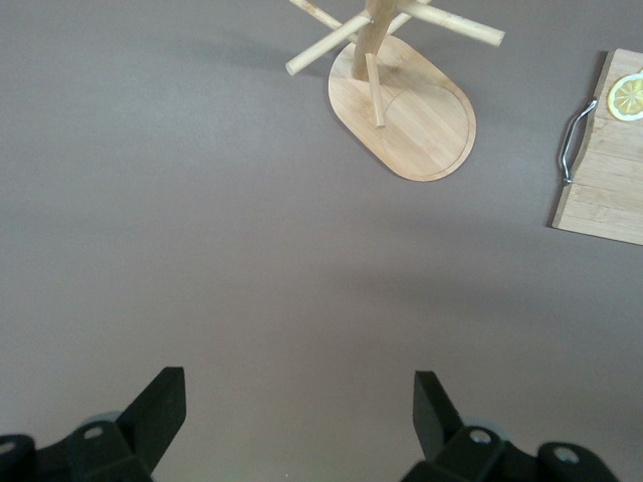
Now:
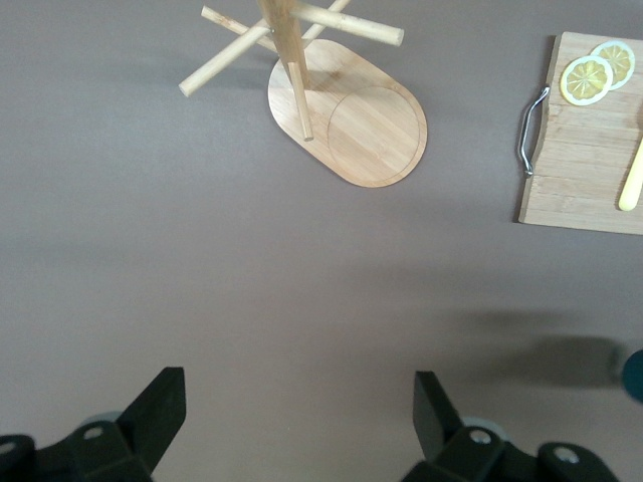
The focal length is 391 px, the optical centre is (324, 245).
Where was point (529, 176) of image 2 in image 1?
[568, 184]
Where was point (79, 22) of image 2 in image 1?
out of view
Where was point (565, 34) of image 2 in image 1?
[618, 51]
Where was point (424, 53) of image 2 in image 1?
[480, 57]
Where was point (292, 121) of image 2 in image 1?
[349, 110]
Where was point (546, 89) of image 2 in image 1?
[593, 102]
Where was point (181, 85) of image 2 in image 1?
[289, 64]
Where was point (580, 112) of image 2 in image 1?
[623, 127]
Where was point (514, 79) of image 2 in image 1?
[563, 90]
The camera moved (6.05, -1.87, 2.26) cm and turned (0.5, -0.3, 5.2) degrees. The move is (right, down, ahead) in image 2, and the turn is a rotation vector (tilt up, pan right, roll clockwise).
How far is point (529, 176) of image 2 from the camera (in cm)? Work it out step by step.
Match in image 1: (568, 184)
Lens distortion: small
Corrected for the turn = (568, 184) rotated by (-0.5, 0.3, -5.2) degrees = (564, 165)
Disparity in x = 564 − 529 = 35 px
Pixels from centre = 564 − 324 = 240 px
Depth = (focal length × move right − pixels from centre × move ahead) / disparity = (391 × 6.05 − 240 × 2.26) / 35 = (2365.55 − 542.4) / 35 = 1823.15 / 35 = 52.1 cm
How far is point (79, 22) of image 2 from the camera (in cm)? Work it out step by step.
Match in image 1: out of view, so can't triangulate
Estimated depth ≈ 48.4 cm
